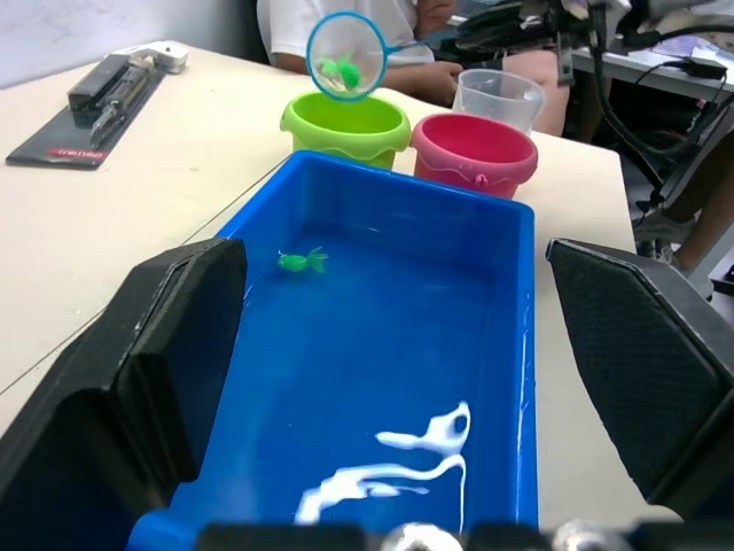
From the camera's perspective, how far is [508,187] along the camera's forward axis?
14.86 inches

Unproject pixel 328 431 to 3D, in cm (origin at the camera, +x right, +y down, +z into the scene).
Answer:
(-2.0, 8.7, 25.0)

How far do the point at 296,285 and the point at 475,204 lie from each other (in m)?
0.147

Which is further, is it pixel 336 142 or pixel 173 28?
pixel 173 28

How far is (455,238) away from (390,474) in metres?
0.191

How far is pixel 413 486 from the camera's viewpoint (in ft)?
0.753

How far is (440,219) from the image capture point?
1.155 feet

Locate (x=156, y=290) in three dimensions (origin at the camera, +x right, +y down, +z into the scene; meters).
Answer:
(-0.031, 0.002, 0.066)

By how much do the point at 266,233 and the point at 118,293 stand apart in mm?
254

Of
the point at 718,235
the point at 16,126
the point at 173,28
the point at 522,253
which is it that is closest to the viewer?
the point at 522,253

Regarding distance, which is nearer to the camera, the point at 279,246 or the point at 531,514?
the point at 531,514

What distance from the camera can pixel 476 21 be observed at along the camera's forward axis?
1.306 feet

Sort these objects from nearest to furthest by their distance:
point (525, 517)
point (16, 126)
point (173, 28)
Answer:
point (525, 517) < point (16, 126) < point (173, 28)

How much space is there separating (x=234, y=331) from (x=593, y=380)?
0.069m

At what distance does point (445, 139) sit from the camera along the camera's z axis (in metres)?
0.428

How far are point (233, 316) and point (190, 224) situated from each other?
341mm

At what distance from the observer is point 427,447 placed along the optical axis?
247 mm

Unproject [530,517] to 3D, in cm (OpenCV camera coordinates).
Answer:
(6.2, 9.0, 16.6)

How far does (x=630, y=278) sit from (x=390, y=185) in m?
0.288

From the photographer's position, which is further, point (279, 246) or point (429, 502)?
point (279, 246)

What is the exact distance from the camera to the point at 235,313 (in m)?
0.089

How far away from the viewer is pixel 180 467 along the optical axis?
0.068 m

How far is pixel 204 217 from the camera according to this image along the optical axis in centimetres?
40.9
